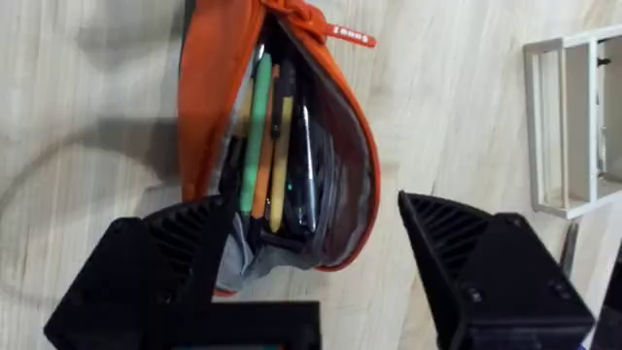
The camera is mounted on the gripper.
Between the pale wooden rack near (574,116) and the orange soft fabric pencil bag near (210,107), the distance is 365 mm.
From the point at (84,165) to the light wooden butcher-block bench near (87,146) it is 15 mm.
The distance between the lens and the light wooden butcher-block bench near (87,146) is 258 mm.
The camera's distance to the orange soft fabric pencil bag near (210,107) comes out to 214 mm.
Of the point at (442,23) and the point at (84,165), the one with the larger depth is the point at (442,23).
Comparing the point at (577,317) and the pale wooden rack near (574,116), the more distant object is the pale wooden rack near (574,116).
